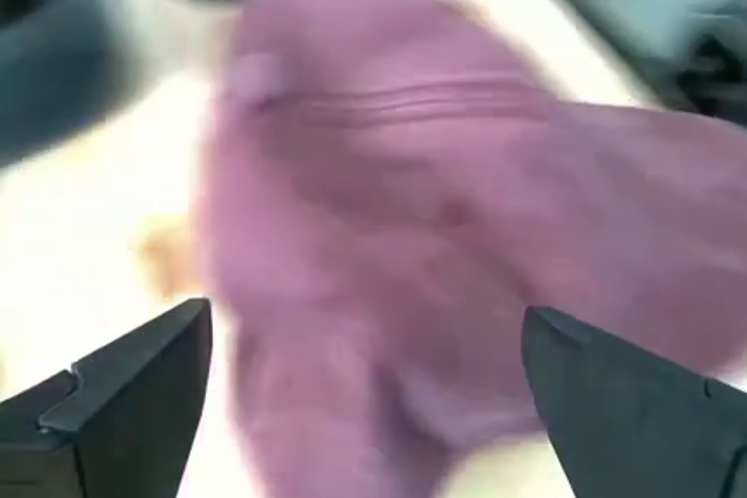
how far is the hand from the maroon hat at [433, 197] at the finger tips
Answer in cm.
Approx. 9.7 centimeters
